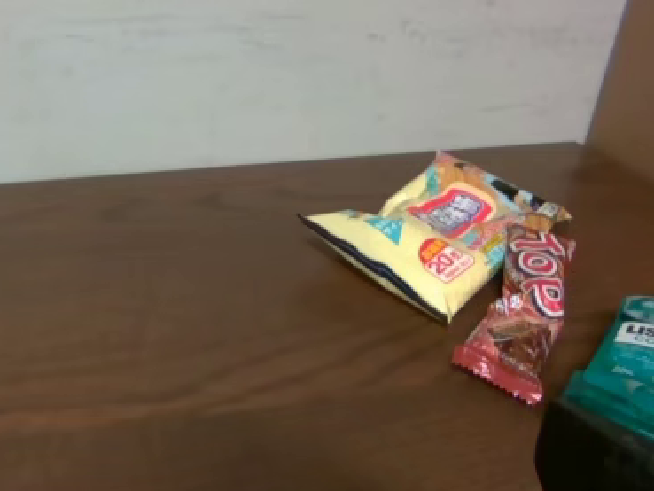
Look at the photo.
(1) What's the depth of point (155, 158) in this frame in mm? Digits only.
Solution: 582
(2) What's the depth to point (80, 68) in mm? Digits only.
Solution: 511
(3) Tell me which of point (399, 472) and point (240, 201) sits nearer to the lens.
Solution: point (399, 472)
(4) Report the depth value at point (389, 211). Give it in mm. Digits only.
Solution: 527
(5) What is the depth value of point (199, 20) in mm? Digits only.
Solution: 528
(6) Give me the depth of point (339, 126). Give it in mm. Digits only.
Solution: 636
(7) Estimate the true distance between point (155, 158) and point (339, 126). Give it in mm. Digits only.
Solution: 202
